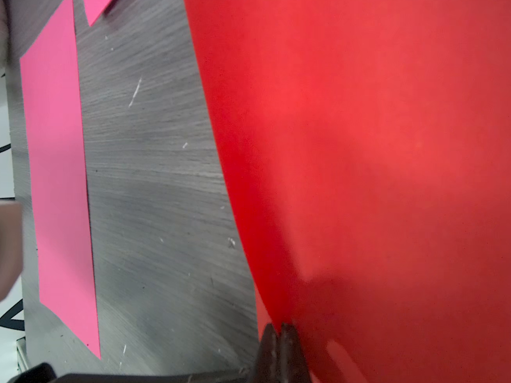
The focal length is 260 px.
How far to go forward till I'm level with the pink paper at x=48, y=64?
0.219 m
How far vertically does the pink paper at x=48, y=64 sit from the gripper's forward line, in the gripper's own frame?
Up: 0.075 m
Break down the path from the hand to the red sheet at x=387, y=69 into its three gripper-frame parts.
Right: 0.026 m / up: 0.083 m / forward: 0.012 m
